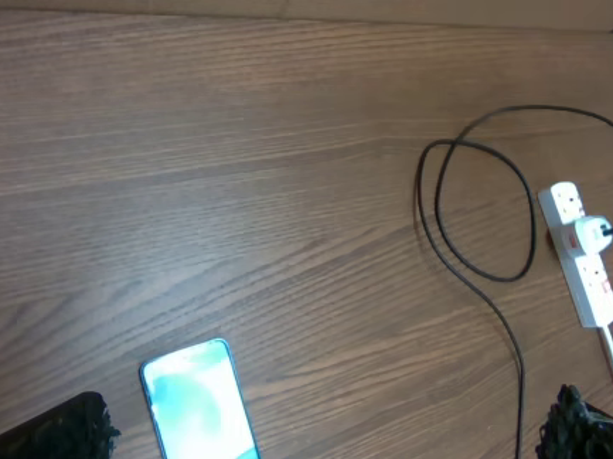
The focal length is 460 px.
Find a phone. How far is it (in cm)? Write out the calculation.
Pixel: (207, 439)
Edges: (161, 447), (248, 422)
Apparent size = √((248 - 161)² + (447 - 422)²) = 91 px
True size ≈ 7.4 cm
Distance from the camera = focal length · true size / apparent size = 460 · 7.4 / 91 = 37.4 cm
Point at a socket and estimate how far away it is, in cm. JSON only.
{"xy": [558, 199], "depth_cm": 64.2}
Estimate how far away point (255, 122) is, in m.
0.482
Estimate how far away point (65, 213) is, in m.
0.385
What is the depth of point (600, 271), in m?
0.652
